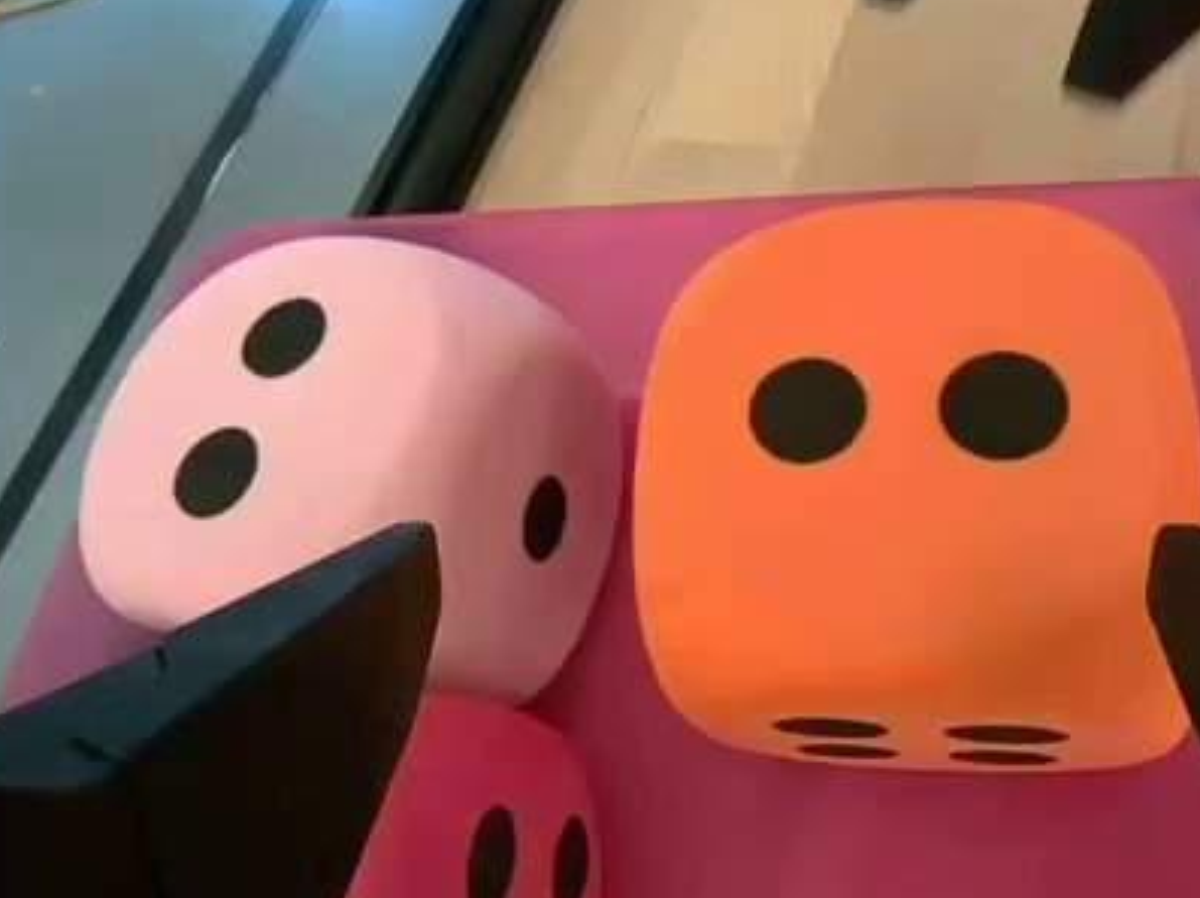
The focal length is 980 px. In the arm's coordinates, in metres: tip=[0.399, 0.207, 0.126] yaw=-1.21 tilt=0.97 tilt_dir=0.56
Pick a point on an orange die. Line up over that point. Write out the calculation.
Orange die: at (920, 464)
Where the gripper would land: (822, 643)
Error right in the picture ≈ 0.016 m
Error up in the picture ≈ 0.023 m
Picture right, in the arm's axes = (cos(yaw), sin(yaw)) = (cos(-1.21), sin(-1.21)) = (0.353, -0.936)
Picture up, in the arm's axes = (-sin(yaw), cos(yaw)) = (0.936, 0.353)
Move = error right × picture right + error up × picture up = 0.016 × (0.353, -0.936) + 0.023 × (0.936, 0.353) = (0.027, -0.007) m
New position = tip + move = (0.399, 0.207) + (0.027, -0.007) = (0.426, 0.200) m
Length of the move = √(0.027² + (-0.007)²) = 0.028 m
Lined up to begin with (within 0.02 m)? 0.028 ≥ 0.02, so no
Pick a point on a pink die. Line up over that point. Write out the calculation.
Pink die: at (364, 391)
Where the gripper would land: (822, 643)
Error right in the picture ≈ -0.076 m
Error up in the picture ≈ 0.050 m
Picture right, in the arm's axes = (cos(yaw), sin(yaw)) = (cos(-1.21), sin(-1.21)) = (0.353, -0.936)
Picture up, in the arm's axes = (-sin(yaw), cos(yaw)) = (0.936, 0.353)
Move = error right × picture right + error up × picture up = -0.076 × (0.353, -0.936) + 0.050 × (0.936, 0.353) = (0.020, 0.089) m
New position = tip + move = (0.399, 0.207) + (0.020, 0.089) = (0.419, 0.296) m
Length of the move = √(0.020² + 0.089²) = 0.091 m
Lined up to begin with (within 0.02 m)? 0.091 ≥ 0.02, so no
